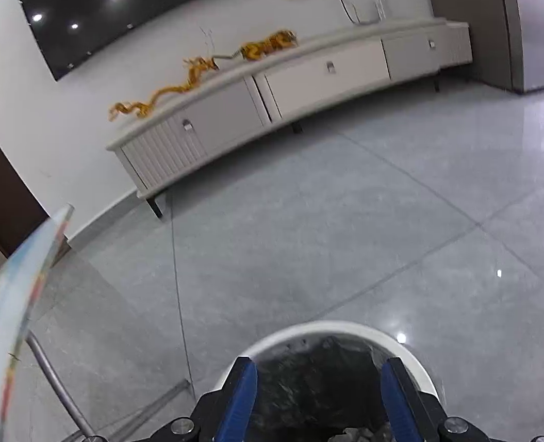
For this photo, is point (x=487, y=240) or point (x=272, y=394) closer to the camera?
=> point (x=272, y=394)
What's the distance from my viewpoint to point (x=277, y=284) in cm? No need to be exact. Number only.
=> 78
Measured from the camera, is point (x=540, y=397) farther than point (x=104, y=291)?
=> No.
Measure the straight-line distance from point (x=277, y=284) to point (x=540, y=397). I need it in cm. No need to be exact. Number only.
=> 64
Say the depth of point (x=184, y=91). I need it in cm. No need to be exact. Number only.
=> 129
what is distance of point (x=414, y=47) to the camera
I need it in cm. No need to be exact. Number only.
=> 126
